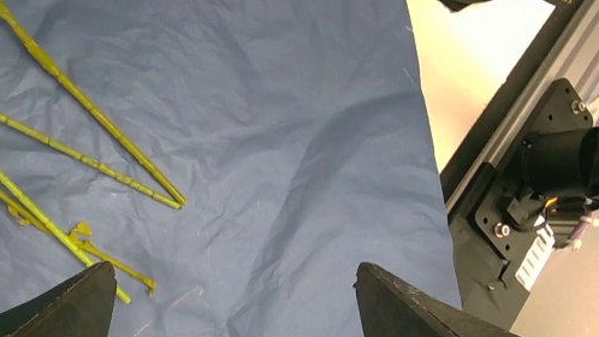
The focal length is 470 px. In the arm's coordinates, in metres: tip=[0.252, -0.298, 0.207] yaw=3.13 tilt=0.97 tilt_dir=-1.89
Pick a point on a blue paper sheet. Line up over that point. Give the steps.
Blue paper sheet: at (245, 48)
Going straight down, the gripper lands at: (126, 248)
Error right in the picture ≈ 0.087 m
Error up in the picture ≈ 0.150 m
Picture right, in the arm's axes = (cos(yaw), sin(yaw)) = (cos(3.13), sin(3.13)) = (-1.000, 0.012)
Picture up, in the arm's axes = (-sin(yaw), cos(yaw)) = (-0.012, -1.000)
Move = error right × picture right + error up × picture up = 0.087 × (-1.000, 0.012) + 0.150 × (-0.012, -1.000) = (-0.089, -0.149) m
Goal = tip + move = (0.252, -0.298) + (-0.089, -0.149) = (0.163, -0.447) m
Distance to move = √((-0.089)² + (-0.149)²) = 0.174 m
Lined up before the move (within 0.02 m)? 0.174 ≥ 0.02, so no
